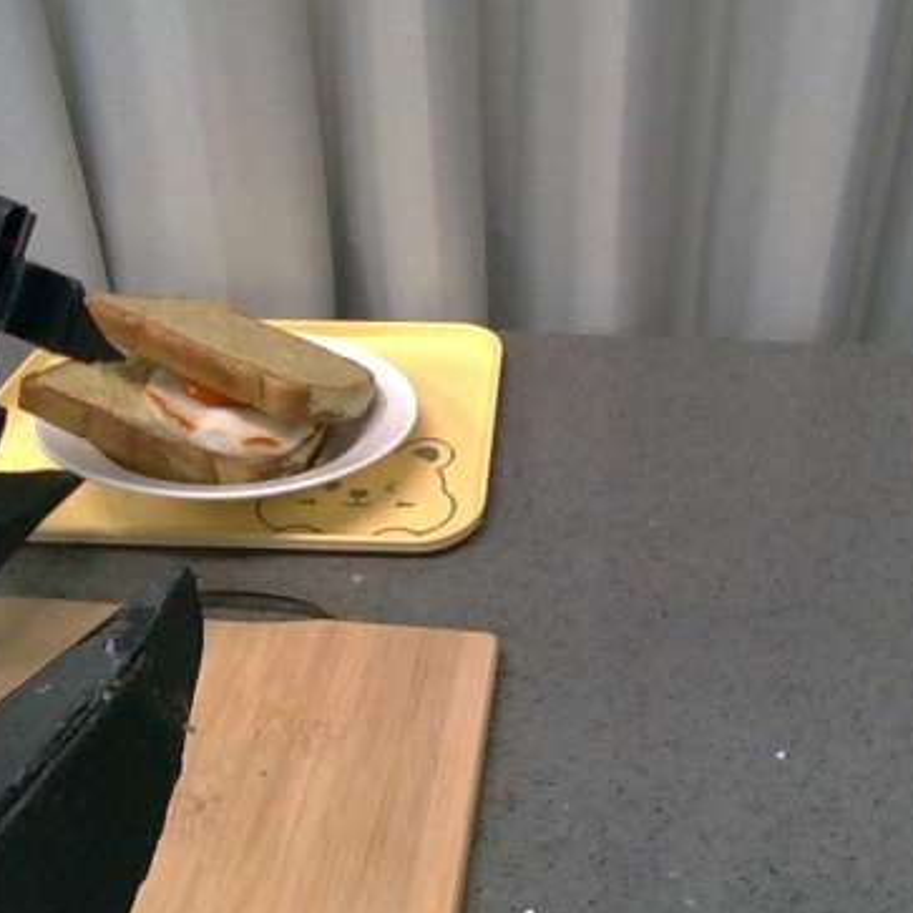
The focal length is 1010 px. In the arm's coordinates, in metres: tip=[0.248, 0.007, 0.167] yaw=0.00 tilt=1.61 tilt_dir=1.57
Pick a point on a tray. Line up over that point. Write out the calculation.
Tray: at (421, 506)
Spot straight below the gripper: below the image
Error right in the image ~ -0.062 m
Error up in the image ~ 0.364 m
Image right, in the arm's axes = (cos(yaw), sin(yaw)) = (cos(0.00), sin(0.00)) = (1.000, 0.000)
Image up, in the arm's axes = (-sin(yaw), cos(yaw)) = (0.000, 1.000)
Move = error right * image right + error up * image up = -0.062 * (1.000, 0.000) + 0.364 * (0.000, 1.000) = (-0.062, 0.364) m
Target = tip + move = (0.248, 0.007) + (-0.062, 0.364) = (0.186, 0.371) m
Length of the move = sqrt((-0.062)**2 + 0.364**2) = 0.369 m
Lined up already (within 0.02 m)? 0.369 >= 0.02, so no
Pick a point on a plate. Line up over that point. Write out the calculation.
Plate: at (360, 443)
Spot straight below the gripper: below the image
Error right in the image ~ -0.093 m
Error up in the image ~ 0.376 m
Image right, in the arm's axes = (cos(yaw), sin(yaw)) = (cos(0.00), sin(0.00)) = (1.000, 0.000)
Image up, in the arm's axes = (-sin(yaw), cos(yaw)) = (0.000, 1.000)
Move = error right * image right + error up * image up = -0.093 * (1.000, 0.000) + 0.376 * (0.000, 1.000) = (-0.093, 0.376) m
Target = tip + move = (0.248, 0.007) + (-0.093, 0.376) = (0.155, 0.383) m
Length of the move = sqrt((-0.093)**2 + 0.376**2) = 0.387 m
Lined up already (within 0.02 m)? 0.387 >= 0.02, so no
